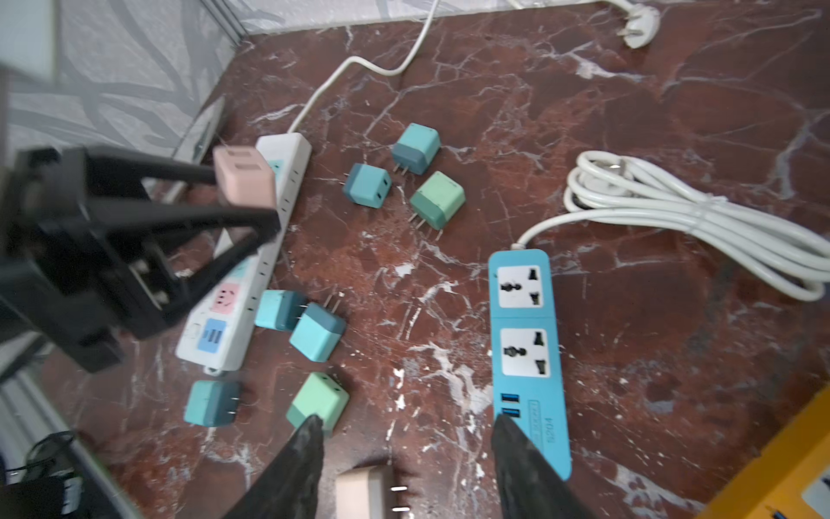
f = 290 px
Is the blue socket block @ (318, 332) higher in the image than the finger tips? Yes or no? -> yes
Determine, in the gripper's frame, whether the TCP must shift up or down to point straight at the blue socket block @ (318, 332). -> down
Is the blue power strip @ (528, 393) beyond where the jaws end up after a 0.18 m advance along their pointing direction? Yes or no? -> no
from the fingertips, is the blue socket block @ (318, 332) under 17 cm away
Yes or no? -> no
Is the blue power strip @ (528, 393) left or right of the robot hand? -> right
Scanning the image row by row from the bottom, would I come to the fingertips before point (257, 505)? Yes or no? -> no
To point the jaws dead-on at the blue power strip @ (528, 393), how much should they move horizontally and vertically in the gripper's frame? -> 0.091 m right, then 0.092 m down
